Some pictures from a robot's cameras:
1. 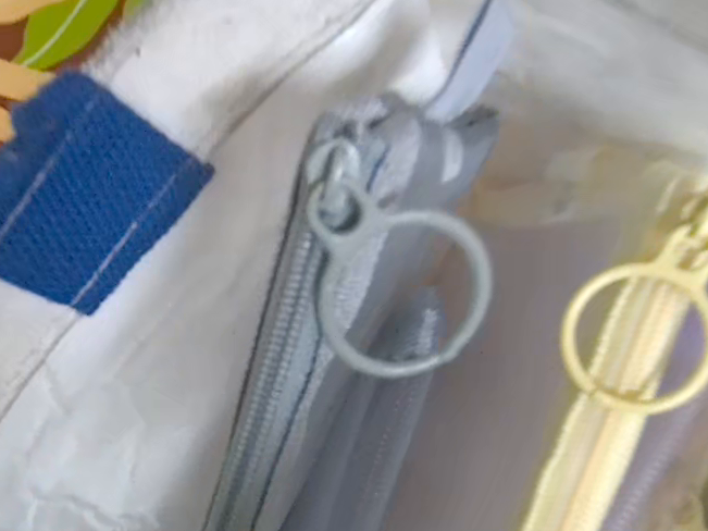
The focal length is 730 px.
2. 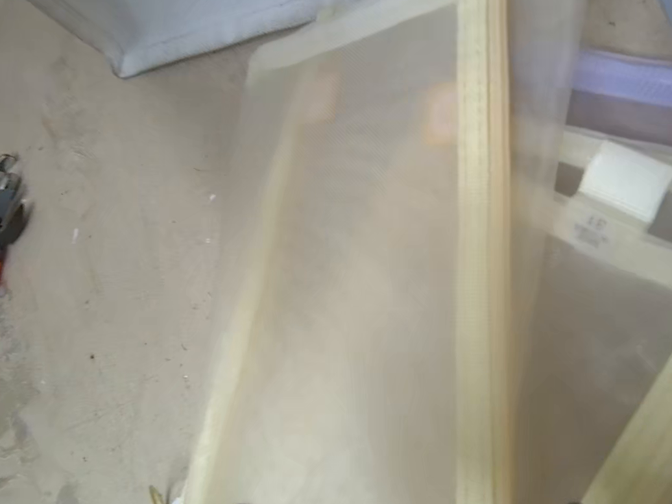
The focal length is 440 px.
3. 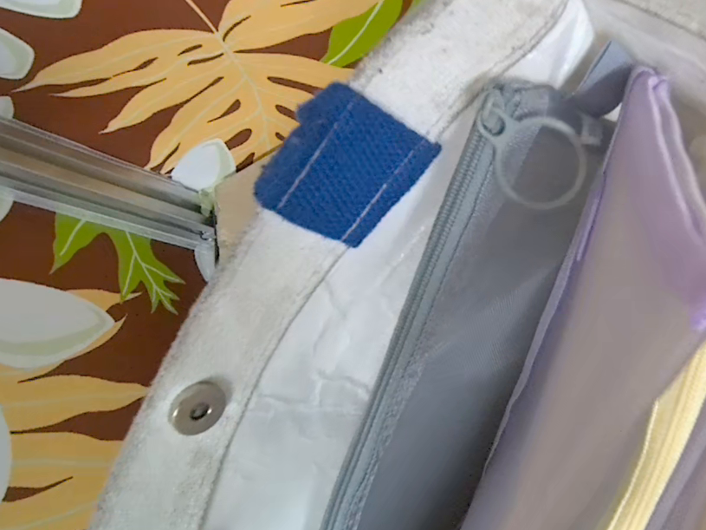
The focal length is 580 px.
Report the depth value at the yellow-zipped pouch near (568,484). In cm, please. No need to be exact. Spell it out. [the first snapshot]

Thirteen centimetres

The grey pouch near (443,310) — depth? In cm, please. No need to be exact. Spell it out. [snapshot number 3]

Eighteen centimetres

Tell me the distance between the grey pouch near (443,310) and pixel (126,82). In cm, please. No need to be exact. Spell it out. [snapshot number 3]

Thirty-six centimetres

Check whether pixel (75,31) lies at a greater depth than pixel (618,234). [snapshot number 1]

Yes

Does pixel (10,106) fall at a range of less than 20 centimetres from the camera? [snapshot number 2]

No

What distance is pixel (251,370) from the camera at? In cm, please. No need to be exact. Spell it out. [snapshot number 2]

Nineteen centimetres

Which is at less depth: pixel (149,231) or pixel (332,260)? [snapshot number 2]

Pixel (332,260)

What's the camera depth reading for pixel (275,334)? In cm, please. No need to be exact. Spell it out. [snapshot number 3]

Nineteen centimetres

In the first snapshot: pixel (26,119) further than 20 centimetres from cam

No

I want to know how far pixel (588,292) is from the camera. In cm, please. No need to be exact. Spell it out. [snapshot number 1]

Fourteen centimetres

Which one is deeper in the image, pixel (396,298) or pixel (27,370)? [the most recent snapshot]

Pixel (27,370)

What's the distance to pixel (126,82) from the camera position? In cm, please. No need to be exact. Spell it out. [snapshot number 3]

Forty-six centimetres

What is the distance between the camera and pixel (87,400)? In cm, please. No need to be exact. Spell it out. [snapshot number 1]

Sixteen centimetres

